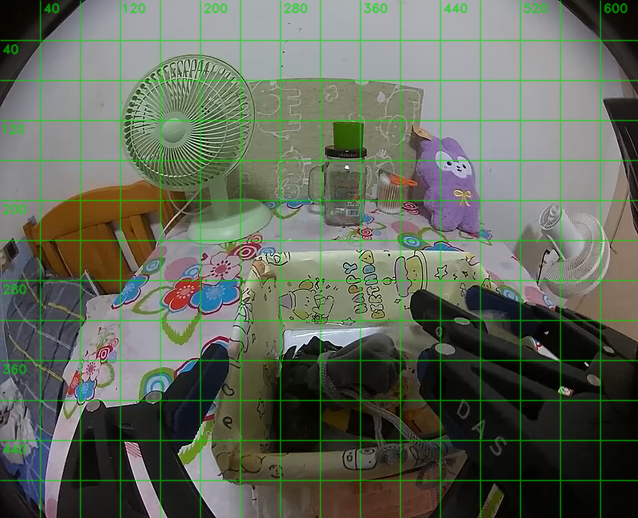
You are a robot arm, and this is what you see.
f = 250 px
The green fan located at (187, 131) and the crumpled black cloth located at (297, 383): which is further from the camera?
The green fan is further.
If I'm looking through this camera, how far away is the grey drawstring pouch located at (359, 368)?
Looks like 12.5 cm.
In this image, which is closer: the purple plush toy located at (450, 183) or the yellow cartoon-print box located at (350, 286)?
It looks like the yellow cartoon-print box is nearer.
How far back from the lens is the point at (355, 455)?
The point at (355, 455) sits about 8.2 cm away.
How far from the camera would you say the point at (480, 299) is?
Roughly 13.3 cm from the viewpoint.
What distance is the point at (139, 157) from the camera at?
Somewhere near 25.8 cm.
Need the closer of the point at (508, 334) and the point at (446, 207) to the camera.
The point at (508, 334) sits closer.
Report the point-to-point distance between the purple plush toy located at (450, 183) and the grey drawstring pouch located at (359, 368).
Straight line: 43.3 cm.
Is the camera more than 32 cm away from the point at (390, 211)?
Yes
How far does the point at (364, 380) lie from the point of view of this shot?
It's 12.3 cm away.
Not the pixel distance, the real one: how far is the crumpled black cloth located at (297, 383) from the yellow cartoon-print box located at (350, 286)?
I'd say 9.1 cm.
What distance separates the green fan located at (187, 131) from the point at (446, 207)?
Best guess: 45.1 cm.
